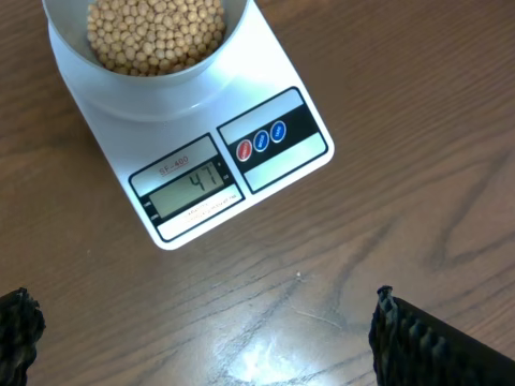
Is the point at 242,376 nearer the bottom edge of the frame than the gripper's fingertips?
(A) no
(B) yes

B

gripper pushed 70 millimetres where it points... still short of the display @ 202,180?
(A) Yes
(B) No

A

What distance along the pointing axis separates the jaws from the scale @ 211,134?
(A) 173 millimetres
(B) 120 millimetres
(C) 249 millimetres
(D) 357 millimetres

A

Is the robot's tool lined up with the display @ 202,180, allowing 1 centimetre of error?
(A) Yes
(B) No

B

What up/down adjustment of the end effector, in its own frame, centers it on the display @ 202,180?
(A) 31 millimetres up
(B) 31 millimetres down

B

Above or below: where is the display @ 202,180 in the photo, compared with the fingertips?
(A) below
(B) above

B

